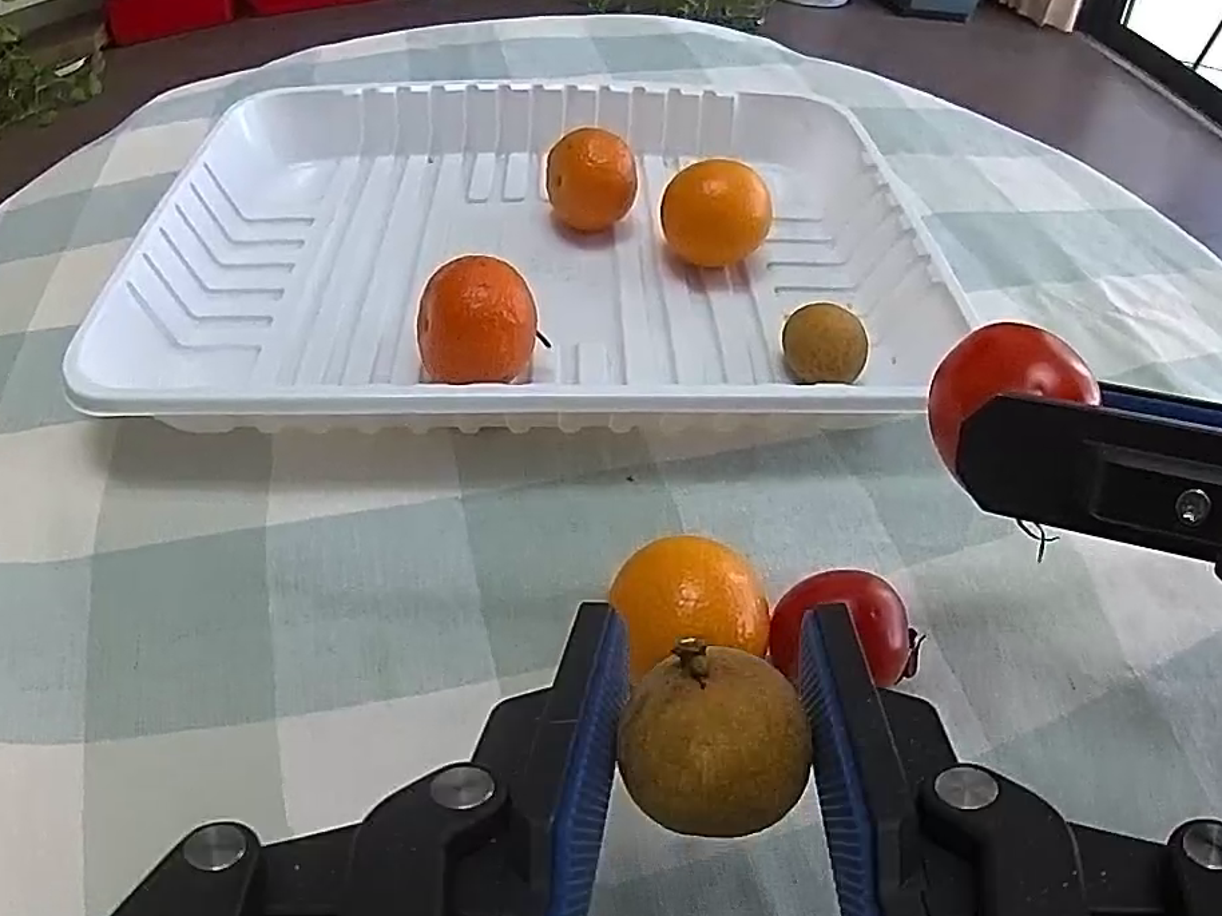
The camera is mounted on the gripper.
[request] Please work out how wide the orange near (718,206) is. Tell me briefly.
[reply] Roughly 38 mm.
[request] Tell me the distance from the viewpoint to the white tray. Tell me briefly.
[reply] The white tray sits about 256 mm away.
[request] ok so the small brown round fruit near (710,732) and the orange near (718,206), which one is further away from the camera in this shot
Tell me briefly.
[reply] That would be the orange.
